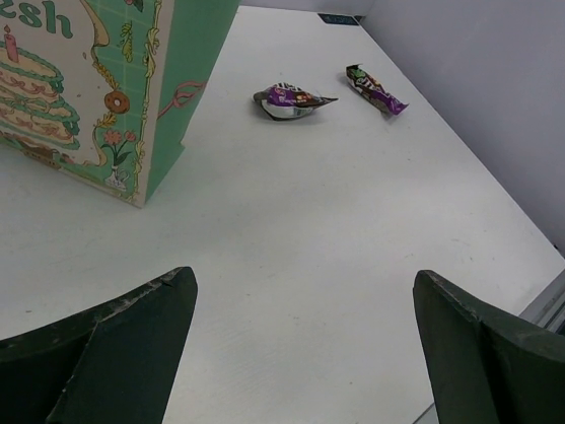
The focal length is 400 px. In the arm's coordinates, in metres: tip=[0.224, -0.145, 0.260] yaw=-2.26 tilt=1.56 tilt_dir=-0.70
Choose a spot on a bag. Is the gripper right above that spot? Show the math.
Bag: pixel (107, 66)
Spot straight below the gripper: (183, 423)
Error right in the picture ≈ -0.129 m
Error up in the picture ≈ 0.204 m
Picture right, in the arm's axes = (cos(yaw), sin(yaw)) = (cos(-2.26), sin(-2.26)) = (-0.636, -0.772)
Picture up, in the arm's axes = (-sin(yaw), cos(yaw)) = (0.772, -0.636)
Move = error right * picture right + error up * picture up = -0.129 * (-0.636, -0.772) + 0.204 * (0.772, -0.636) = (0.240, -0.030) m
Target = tip + move = (0.224, -0.145) + (0.240, -0.030) = (0.464, -0.175) m
Length of the move = sqrt(0.240^2 + (-0.030)^2) = 0.242 m
Lined up (within 0.02 m)? 0.242 >= 0.02, so no
